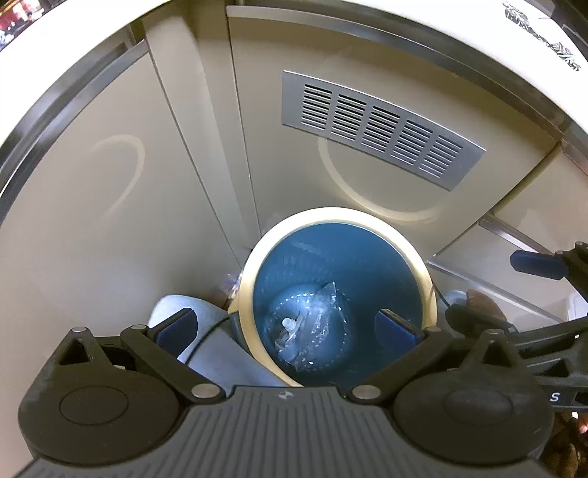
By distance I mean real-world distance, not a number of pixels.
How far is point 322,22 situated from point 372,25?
0.144 feet

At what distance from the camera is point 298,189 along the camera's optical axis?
0.45 meters

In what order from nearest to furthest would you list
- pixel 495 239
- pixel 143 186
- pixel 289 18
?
pixel 289 18, pixel 143 186, pixel 495 239

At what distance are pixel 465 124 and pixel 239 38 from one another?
0.797 ft

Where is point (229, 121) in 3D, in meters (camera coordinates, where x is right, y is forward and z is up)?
(-0.084, 0.354, 0.177)

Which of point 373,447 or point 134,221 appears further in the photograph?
point 134,221

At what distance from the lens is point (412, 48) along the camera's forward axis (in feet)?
0.54

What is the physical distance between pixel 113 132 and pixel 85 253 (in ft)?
0.40

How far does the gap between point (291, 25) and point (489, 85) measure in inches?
7.30

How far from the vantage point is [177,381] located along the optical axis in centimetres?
6.2

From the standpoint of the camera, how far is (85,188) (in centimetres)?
19.2

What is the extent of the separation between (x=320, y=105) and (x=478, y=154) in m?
0.18

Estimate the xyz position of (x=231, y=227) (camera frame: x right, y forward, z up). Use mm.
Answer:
(-128, 607, 43)

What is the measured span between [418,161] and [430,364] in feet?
0.89

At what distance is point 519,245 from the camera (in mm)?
296

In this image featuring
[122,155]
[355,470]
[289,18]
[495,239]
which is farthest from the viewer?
[495,239]

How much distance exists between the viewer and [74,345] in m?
0.07

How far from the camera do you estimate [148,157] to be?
0.862 feet

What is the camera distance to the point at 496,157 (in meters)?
0.21

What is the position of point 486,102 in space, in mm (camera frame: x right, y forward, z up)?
(179, 172, 129)

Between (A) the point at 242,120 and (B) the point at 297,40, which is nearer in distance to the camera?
(B) the point at 297,40

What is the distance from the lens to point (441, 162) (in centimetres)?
26.4

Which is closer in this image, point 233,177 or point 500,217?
point 500,217
